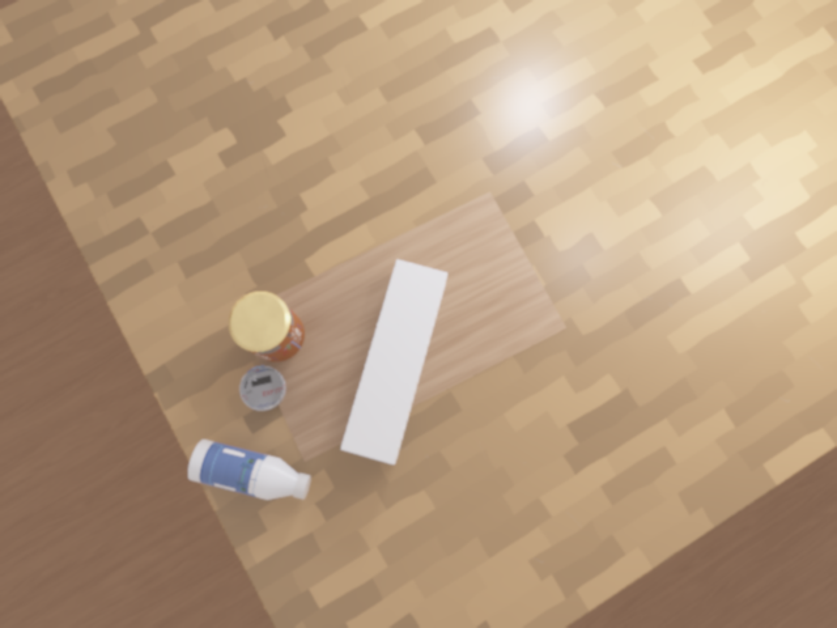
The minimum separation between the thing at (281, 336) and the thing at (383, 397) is 9.7 centimetres.
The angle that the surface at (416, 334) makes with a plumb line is 90°.
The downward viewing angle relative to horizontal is 79°.
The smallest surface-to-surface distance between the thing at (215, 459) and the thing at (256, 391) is 5.2 centimetres.
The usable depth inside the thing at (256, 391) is 1.9 centimetres.
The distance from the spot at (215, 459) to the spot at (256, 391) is 10.4 centimetres.
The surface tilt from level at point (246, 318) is 0°.
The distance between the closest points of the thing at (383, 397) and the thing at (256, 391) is 9.7 centimetres.
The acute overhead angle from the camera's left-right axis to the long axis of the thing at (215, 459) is 14°.
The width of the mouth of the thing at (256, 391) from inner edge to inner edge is 5.6 centimetres.
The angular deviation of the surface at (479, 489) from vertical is 90°.
